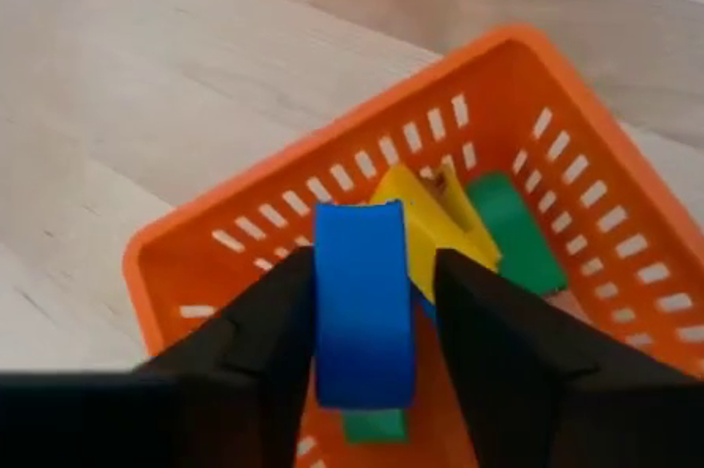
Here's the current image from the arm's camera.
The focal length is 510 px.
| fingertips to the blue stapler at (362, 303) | 0.023 meters |
